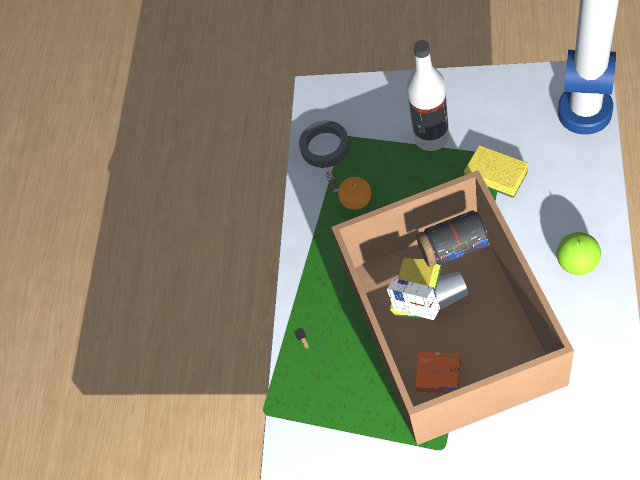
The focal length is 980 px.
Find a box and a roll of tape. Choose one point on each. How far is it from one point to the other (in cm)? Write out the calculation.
Box: pixel (437, 372), depth ≈ 182.9 cm
Roll of tape: pixel (328, 158), depth ≈ 210.5 cm
Offset in the image plane ≈ 46.8 cm
Depth offset = 210.5 - 182.9 = 27.6 cm
Total distance = √(offset in the image plane² + depth offset²) = √(46.8² + 27.6²) = 54.3 cm
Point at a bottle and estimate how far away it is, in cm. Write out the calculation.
Location: (427, 101)
Edge pixels: (408, 97), (445, 93)
Apparent size = √((445 - 408)² + (97 - 93)²) = 37 px
True size ≈ 7.6 cm
Depth = focal length · true size / apparent size = 980 · 7.6 / 37 = 201.3 cm
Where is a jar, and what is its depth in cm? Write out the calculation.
Location: (452, 238)
Edge pixels: (421, 250), (484, 226)
Apparent size = √((484 - 421)² + (250 - 226)²) = 67 px
True size ≈ 12.4 cm
Depth = focal length · true size / apparent size = 980 · 12.4 / 67 = 181.4 cm
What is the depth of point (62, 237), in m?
3.036
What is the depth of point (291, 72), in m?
3.202
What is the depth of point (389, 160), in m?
2.106
